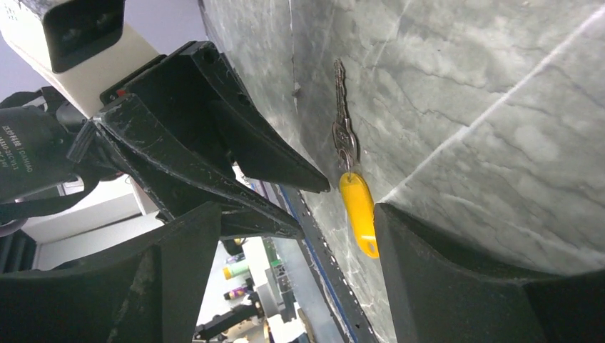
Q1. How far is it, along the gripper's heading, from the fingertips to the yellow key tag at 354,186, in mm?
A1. 19 millimetres

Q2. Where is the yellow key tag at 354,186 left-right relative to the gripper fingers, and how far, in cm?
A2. Right by 3.0 centimetres

